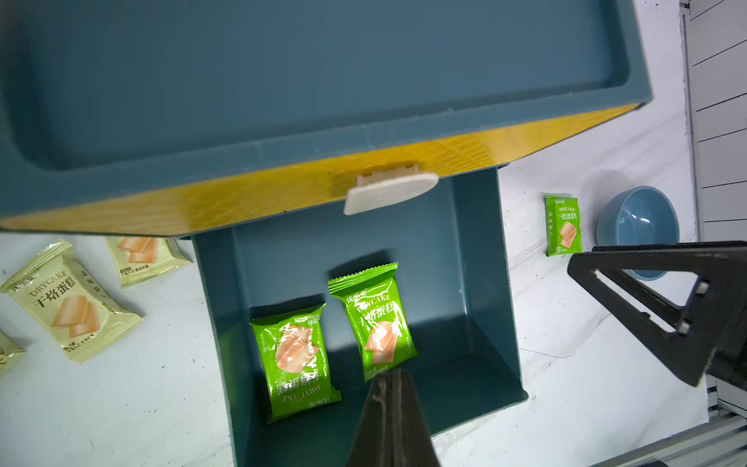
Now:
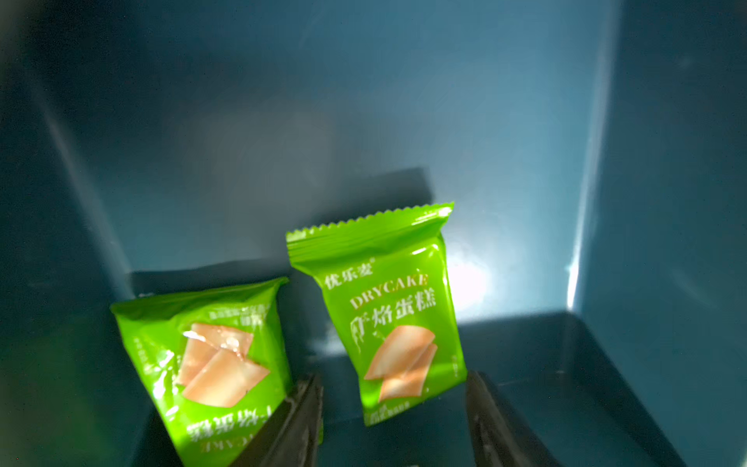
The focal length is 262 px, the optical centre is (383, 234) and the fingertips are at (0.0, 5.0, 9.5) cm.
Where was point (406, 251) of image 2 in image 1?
[379, 284]
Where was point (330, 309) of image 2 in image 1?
[349, 313]
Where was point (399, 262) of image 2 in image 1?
[377, 289]
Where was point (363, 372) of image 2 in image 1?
[364, 345]
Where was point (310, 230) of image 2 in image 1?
[339, 278]
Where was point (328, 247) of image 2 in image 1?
[347, 284]
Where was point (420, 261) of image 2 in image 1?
[386, 288]
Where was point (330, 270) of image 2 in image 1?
[348, 294]
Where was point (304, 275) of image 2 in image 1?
[335, 299]
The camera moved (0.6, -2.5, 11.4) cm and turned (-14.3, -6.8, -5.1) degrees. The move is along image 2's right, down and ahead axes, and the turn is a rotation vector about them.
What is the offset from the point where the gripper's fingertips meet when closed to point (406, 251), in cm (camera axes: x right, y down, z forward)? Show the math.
Same point in image 1: (379, 284)
Lens distortion: small, but non-square pixels can throw off triangulation
Estimated depth: about 10.5 cm
Right of the camera = (x - centre x) * depth / focal length = (406 - 383) * 10.5 / 262 = 0.9 cm
Down from the camera = (y - centre y) * depth / focal length = (251 - 234) * 10.5 / 262 = 0.7 cm
From the fingertips = (right, down, depth) - fingertips = (0.9, 0.7, 10.5) - (0.0, 5.0, 9.5) = (0.9, -4.3, 1.0) cm
Would closing now pinch that exact spot? no
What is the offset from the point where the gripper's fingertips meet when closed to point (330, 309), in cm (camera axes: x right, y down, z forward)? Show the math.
Same point in image 1: (349, 313)
Lens distortion: small
With the camera's turn undone = (349, 313) rotated by (14.3, 6.8, 5.1) degrees = (377, 243)
Shift in y = 243 - 309 = -66 px
Pixels from centre = 243 - 234 = 9 px
Depth = (focal length * move down - pixels from centre * move ahead) / shift = (262 * (-2.5) - 9 * 11.4) / (-66) = (-655 - 102.6) / (-66) = -757.6 / (-66) = 11.5 cm
Right of the camera: about -2.4 cm
Down from the camera: about 3.1 cm
From the fingertips = (right, down, depth) - fingertips = (-2.4, 3.1, 11.5) - (0.0, 5.0, 9.5) = (-2.4, -1.9, 2.0) cm
Would closing now pinch that exact spot? no
